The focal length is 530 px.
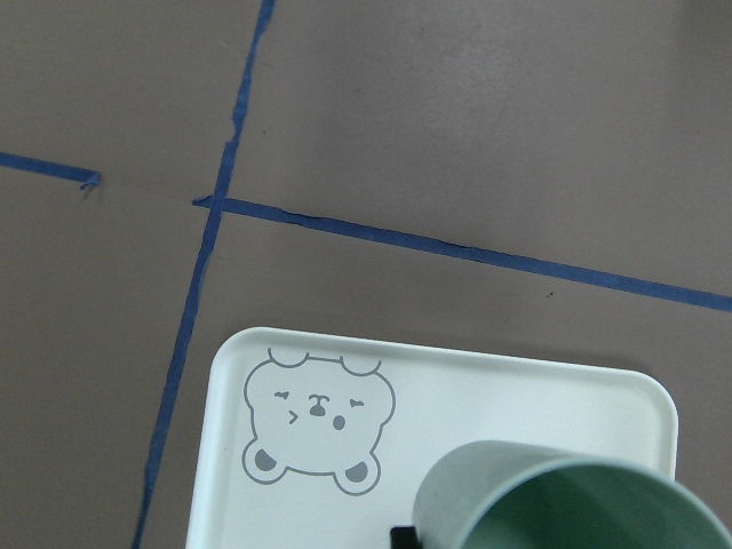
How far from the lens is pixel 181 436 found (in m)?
0.363

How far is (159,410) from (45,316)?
10.7 cm

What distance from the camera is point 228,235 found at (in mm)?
377

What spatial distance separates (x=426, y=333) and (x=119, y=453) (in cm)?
22.7

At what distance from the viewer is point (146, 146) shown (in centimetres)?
38.5

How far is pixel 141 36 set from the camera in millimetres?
393

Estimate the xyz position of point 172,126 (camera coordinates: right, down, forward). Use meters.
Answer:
(-0.142, -0.107, 0.386)

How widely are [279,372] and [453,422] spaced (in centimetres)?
12.4

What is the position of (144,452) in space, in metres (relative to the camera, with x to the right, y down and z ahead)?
(-0.153, 0.123, 0.363)

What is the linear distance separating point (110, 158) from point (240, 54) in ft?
0.400

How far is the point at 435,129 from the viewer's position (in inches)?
15.00

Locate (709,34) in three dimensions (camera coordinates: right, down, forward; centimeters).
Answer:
(25.0, -17.4, 38.3)

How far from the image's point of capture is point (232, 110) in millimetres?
386

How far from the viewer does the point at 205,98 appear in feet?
1.271

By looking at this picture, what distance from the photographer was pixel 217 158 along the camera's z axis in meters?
0.383

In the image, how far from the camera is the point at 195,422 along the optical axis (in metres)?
0.364

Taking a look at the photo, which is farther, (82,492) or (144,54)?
(144,54)

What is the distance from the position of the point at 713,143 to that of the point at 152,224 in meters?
0.404

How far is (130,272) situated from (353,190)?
0.555 feet

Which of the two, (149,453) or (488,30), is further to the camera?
(488,30)

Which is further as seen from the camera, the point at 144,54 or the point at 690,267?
the point at 144,54
